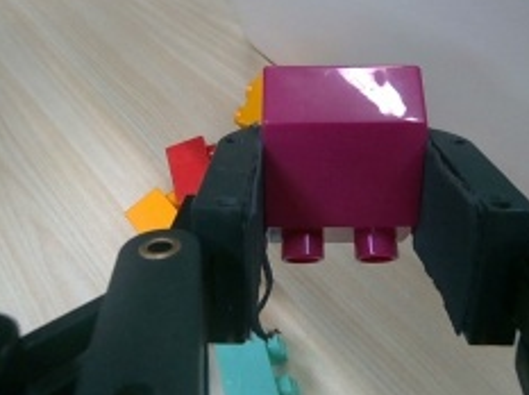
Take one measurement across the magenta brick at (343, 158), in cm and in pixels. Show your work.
Real size: about 3.1 cm
Endpoints: (343, 69), (343, 225)
Apparent size = 225 - 69 = 156 px
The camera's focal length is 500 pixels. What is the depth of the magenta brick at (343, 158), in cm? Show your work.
Distance = focal length * real size / apparent size = 500 * 3.1 / 156 = 9.9 cm
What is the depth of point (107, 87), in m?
0.302
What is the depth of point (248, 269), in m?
0.073
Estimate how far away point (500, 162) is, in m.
0.178
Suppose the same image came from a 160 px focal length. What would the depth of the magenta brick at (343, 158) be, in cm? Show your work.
Distance = focal length * real size / apparent size = 160 * 3.1 / 156 = 3.2 cm
